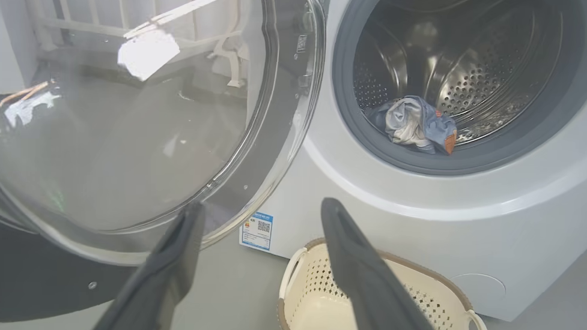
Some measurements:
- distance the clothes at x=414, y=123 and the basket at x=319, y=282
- about 34.8cm
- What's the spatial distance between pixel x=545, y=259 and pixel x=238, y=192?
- about 51.4cm
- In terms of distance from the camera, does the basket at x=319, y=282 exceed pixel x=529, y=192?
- yes
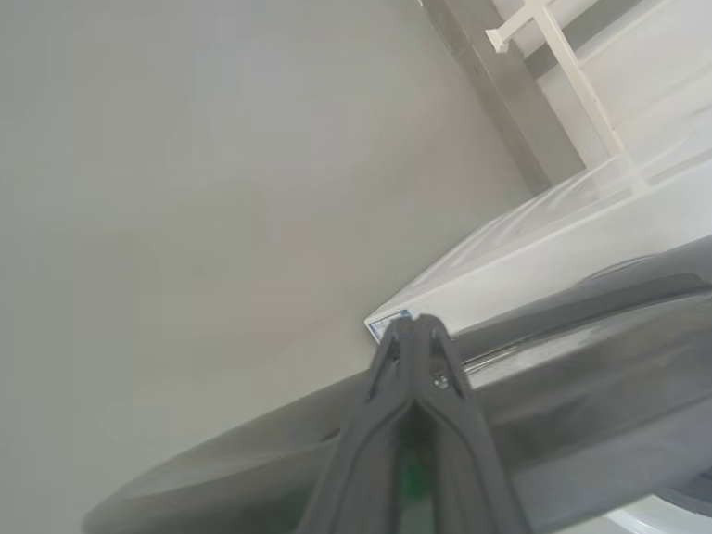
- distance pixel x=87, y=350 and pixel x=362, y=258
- about 40.1cm
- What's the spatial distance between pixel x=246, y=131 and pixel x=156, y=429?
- about 43.6cm
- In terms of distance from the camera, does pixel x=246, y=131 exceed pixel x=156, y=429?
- yes
